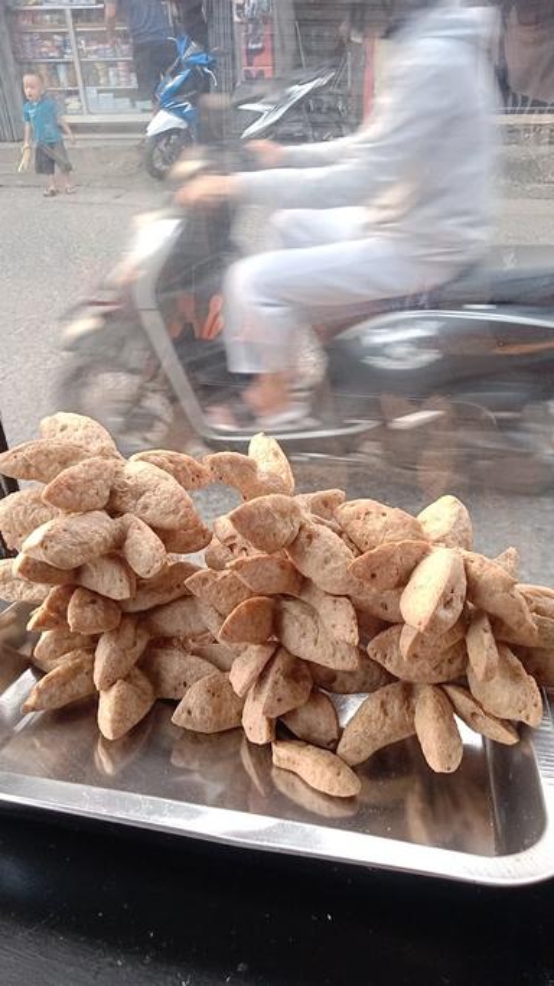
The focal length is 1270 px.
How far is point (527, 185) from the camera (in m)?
3.07
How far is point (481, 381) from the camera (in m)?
3.34
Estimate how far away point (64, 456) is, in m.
2.12
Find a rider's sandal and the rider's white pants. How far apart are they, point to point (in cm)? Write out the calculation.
Rider's sandal: at (260, 422), depth ≈ 346.2 cm
Rider's white pants: at (313, 283), depth ≈ 330.9 cm
Gap across the image ≈ 37.8 cm
Depth gap = 346.2 - 330.9 = 15.3 cm
Total distance = √(gap across the image² + depth gap²) = √(37.8² + 15.3²) = 40.8 cm
